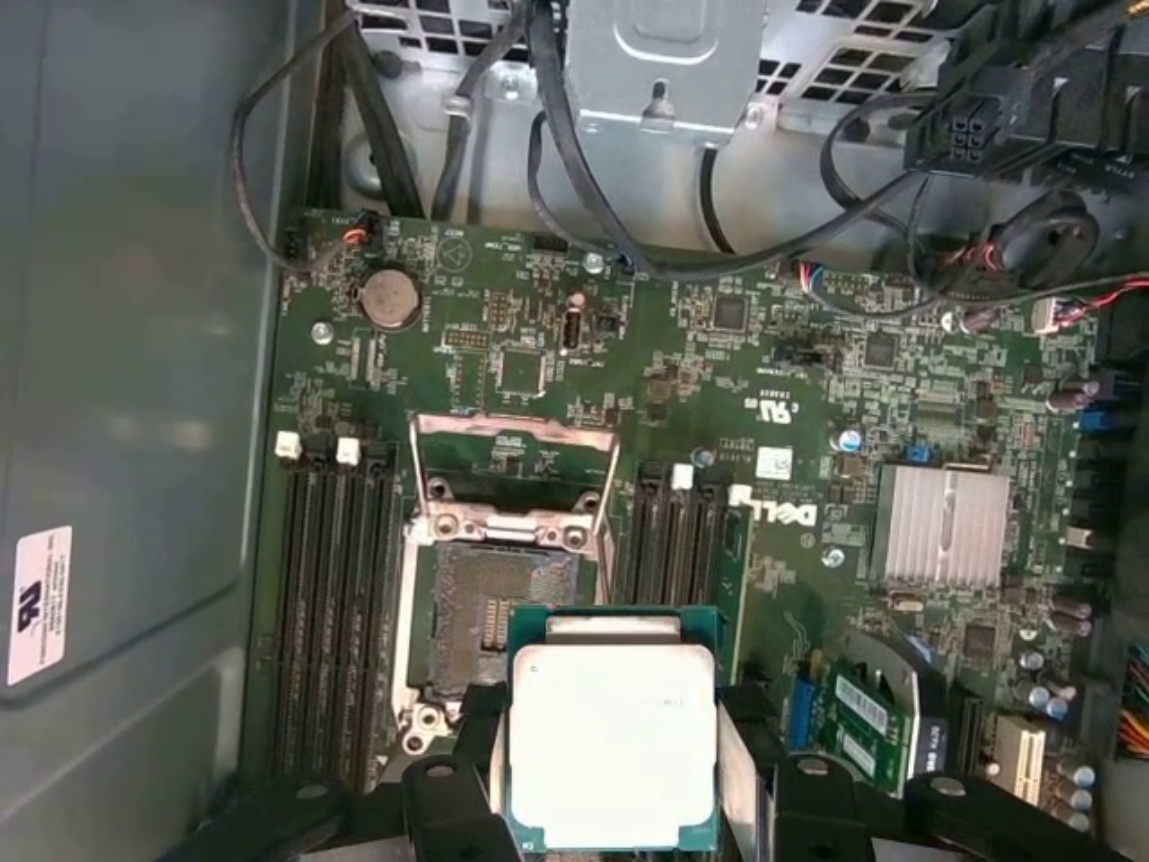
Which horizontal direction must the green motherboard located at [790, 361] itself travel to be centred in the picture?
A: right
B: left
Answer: B
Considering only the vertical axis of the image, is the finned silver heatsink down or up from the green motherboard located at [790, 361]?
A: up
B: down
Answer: B
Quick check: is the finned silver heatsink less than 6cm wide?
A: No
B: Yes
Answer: B
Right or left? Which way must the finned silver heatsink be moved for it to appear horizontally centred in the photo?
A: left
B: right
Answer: A
